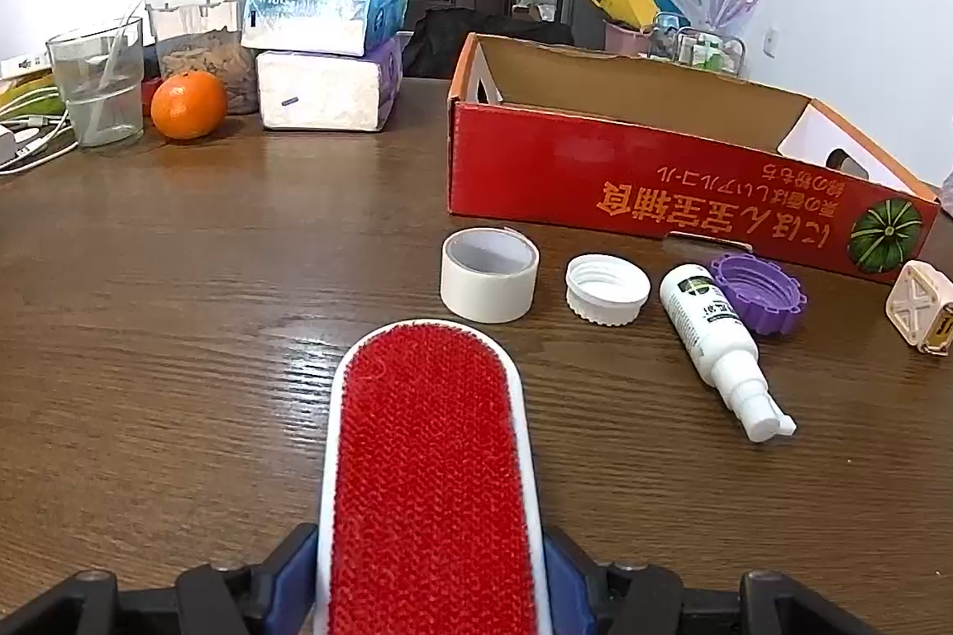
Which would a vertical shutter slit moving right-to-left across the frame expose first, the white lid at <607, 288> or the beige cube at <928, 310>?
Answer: the beige cube
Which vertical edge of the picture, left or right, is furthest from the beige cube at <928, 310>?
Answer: left
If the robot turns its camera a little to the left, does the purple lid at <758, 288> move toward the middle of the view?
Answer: no
